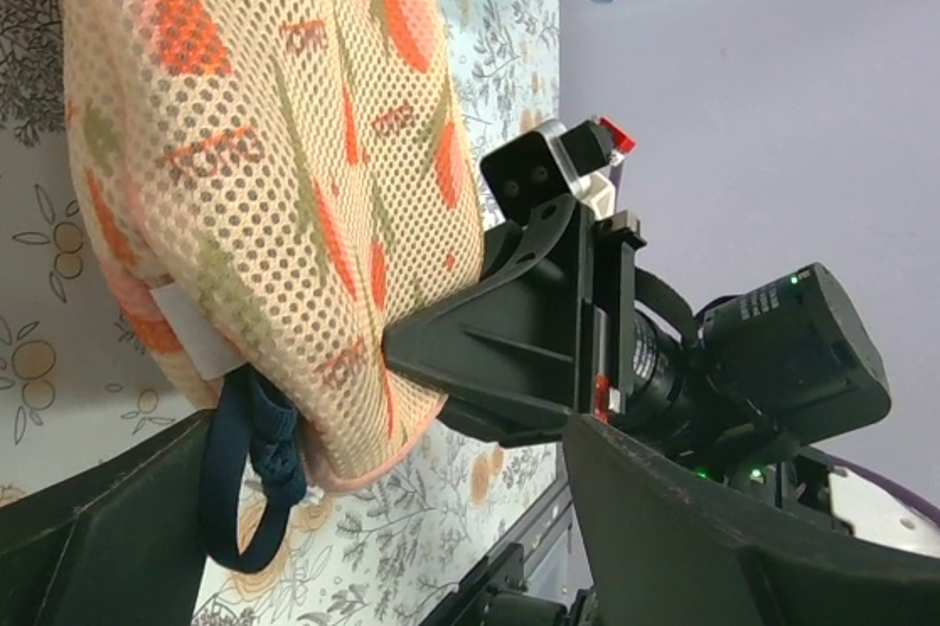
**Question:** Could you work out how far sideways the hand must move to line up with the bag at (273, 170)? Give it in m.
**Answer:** Left by 0.025 m.

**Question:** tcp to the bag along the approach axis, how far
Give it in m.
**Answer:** Around 0.034 m.

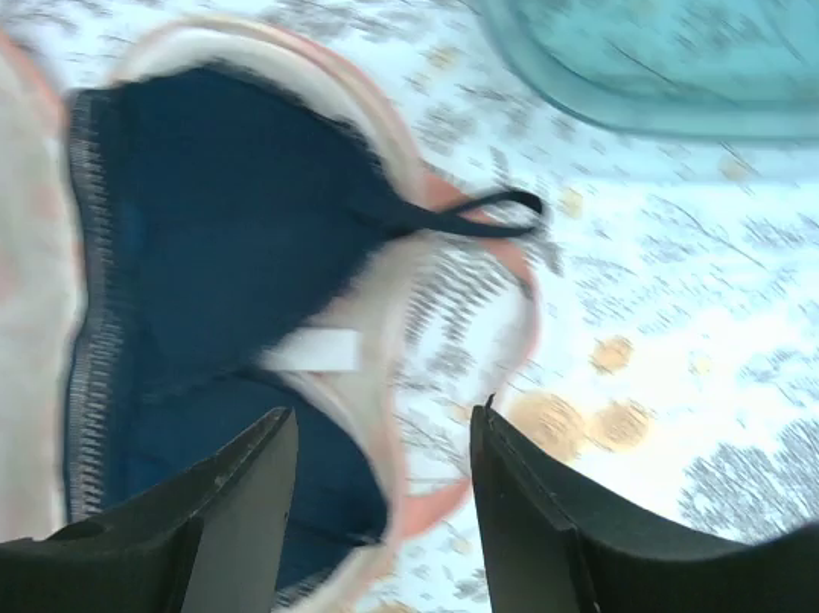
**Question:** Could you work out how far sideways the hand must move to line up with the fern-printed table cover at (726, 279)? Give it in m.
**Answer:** Right by 0.171 m.

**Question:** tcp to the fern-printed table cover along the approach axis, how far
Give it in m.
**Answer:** Around 0.137 m.

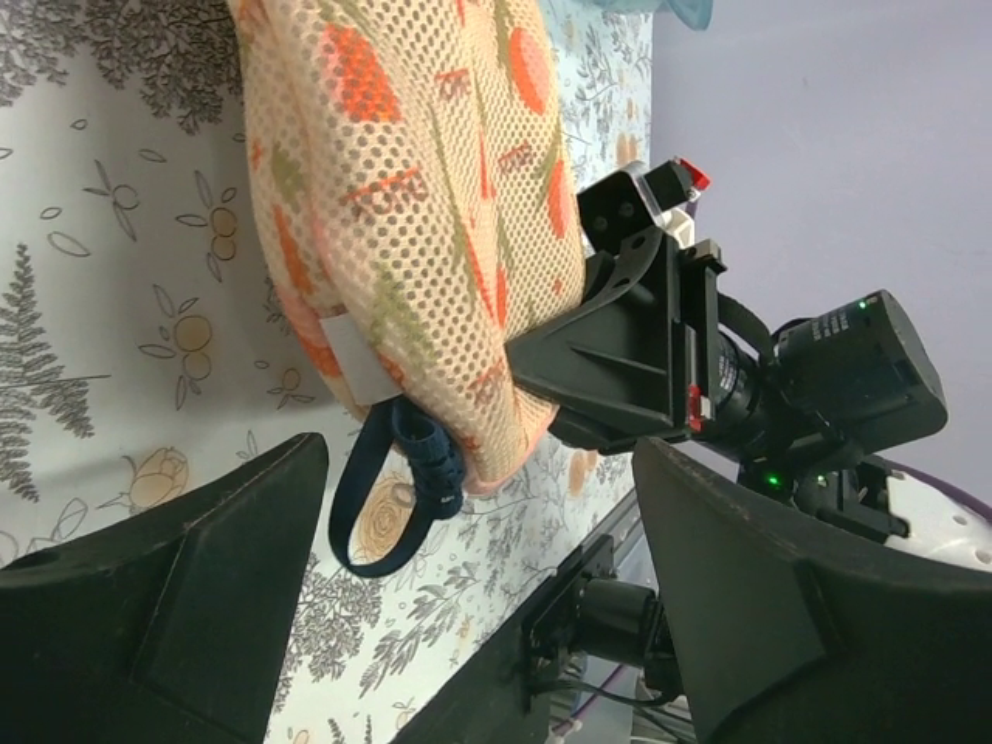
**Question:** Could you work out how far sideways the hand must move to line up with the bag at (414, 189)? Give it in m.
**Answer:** Left by 0.014 m.

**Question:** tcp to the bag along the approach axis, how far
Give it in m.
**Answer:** Around 0.032 m.

